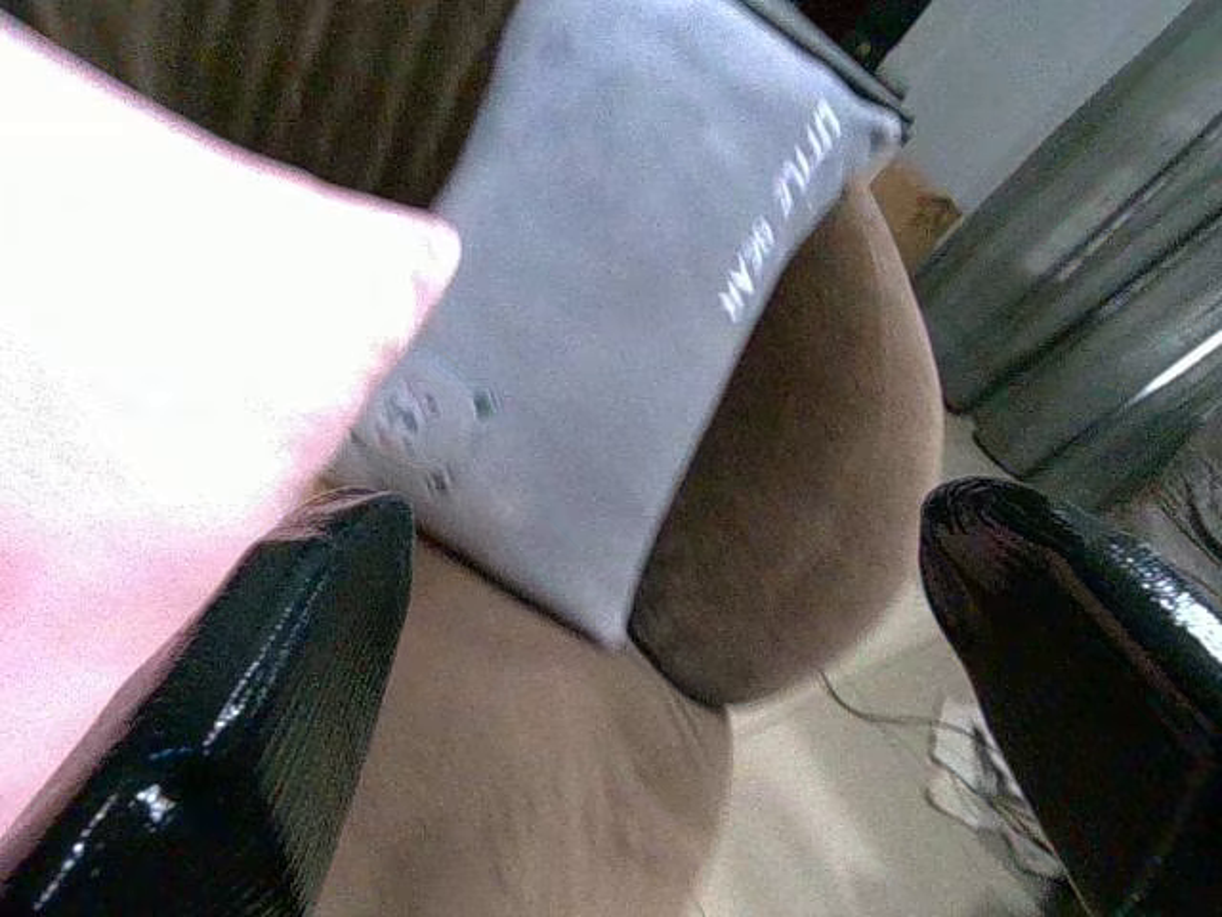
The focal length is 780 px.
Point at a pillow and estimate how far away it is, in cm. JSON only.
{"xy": [659, 144], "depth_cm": 47.2}
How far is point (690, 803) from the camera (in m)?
0.536
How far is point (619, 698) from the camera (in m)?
0.544
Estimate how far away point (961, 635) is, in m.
0.094
